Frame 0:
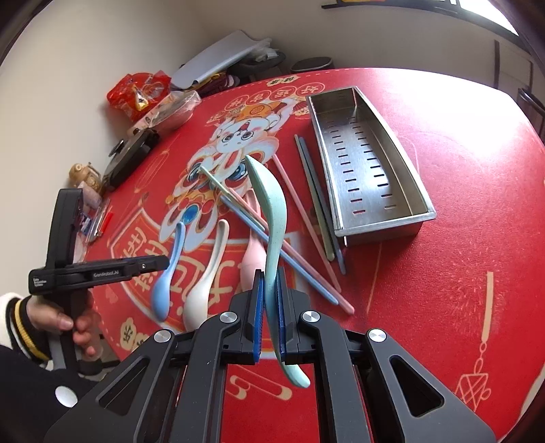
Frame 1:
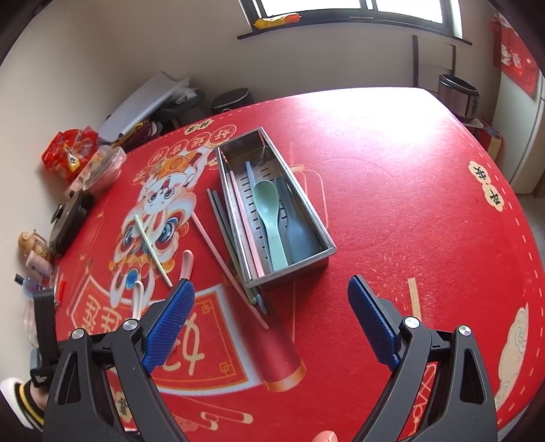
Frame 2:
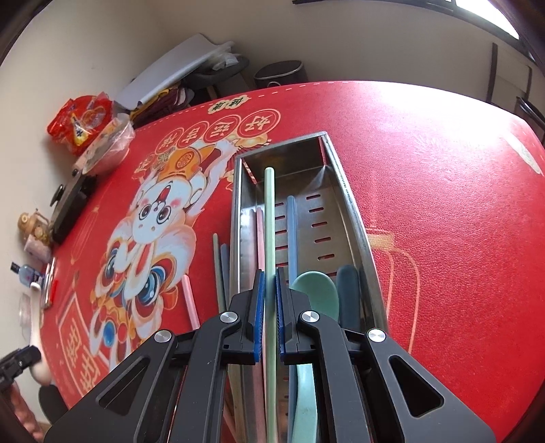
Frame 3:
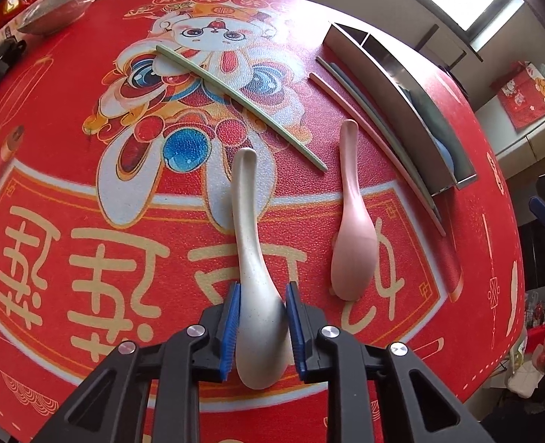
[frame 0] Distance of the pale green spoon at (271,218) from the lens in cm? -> 10.9 centimetres.
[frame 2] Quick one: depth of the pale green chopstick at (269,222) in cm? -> 14.2 centimetres.
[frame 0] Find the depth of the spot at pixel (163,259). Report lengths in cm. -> 23.8 centimetres.
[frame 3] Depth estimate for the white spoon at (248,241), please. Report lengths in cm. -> 13.3 centimetres.
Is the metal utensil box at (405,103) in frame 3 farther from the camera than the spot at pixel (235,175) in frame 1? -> No.
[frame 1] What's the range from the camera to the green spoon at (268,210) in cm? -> 28.4 centimetres.
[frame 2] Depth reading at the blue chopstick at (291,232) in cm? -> 18.7 centimetres.
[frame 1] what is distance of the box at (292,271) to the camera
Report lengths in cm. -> 19.9 centimetres.
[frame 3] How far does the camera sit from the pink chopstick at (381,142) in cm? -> 20.4 centimetres.
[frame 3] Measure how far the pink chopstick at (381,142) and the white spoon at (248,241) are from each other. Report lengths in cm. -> 16.8 centimetres.
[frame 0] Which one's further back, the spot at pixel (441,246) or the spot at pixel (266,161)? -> The spot at pixel (266,161).
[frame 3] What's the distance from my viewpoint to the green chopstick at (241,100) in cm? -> 17.3 centimetres.
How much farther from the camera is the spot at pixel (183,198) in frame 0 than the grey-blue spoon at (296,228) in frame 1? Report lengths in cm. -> 11.1 centimetres.
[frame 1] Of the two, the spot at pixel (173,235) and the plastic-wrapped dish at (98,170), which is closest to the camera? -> The spot at pixel (173,235).
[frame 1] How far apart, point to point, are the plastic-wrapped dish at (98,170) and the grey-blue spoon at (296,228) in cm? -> 70.7 centimetres.
